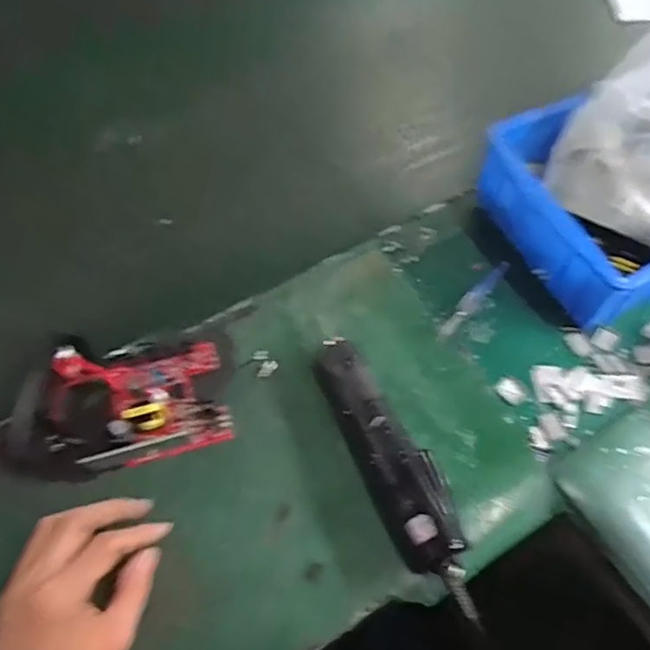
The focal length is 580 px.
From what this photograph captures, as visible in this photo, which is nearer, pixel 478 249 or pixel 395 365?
pixel 395 365

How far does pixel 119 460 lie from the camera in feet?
1.445

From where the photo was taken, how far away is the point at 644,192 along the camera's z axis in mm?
517

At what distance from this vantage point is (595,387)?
48.8 cm

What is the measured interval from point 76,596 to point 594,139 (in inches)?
21.58

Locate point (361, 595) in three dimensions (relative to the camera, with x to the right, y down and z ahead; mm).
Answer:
(28, 206, 414)

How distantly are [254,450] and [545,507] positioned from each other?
0.236 m

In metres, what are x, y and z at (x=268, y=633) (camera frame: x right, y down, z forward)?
(-0.040, 0.220, 0.387)

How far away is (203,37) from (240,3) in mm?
79

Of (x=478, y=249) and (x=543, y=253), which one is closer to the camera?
(x=543, y=253)

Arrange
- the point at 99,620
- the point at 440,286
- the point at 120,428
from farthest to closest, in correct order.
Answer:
the point at 440,286
the point at 120,428
the point at 99,620

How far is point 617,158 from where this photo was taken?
0.530 metres

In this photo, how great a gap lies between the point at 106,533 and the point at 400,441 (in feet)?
0.694

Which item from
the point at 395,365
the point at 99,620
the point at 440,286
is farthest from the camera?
the point at 440,286

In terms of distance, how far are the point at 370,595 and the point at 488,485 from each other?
12.6cm

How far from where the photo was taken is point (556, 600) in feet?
3.466

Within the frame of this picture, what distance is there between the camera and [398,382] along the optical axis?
49.4 centimetres

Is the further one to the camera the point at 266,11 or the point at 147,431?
the point at 266,11

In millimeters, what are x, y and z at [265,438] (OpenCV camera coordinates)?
(-47, 94, 467)

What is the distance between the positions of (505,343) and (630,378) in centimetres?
11.4

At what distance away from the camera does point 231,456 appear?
459mm

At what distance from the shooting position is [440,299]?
563 millimetres

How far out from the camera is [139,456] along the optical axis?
1.467 ft
